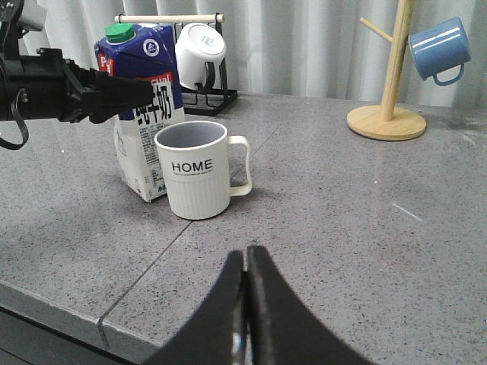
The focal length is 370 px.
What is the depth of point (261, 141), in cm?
63.1
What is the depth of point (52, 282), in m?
0.373
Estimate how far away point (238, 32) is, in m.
0.838
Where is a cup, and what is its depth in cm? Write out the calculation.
Location: (198, 136)
Edge pixels: (197, 121), (218, 213)
Apparent size = sqrt((218 - 197)^2 + (213 - 121)^2) = 94 px
True size ≈ 11.5 cm
Distance = focal length * true size / apparent size = 370 * 11.5 / 94 = 45.3 cm
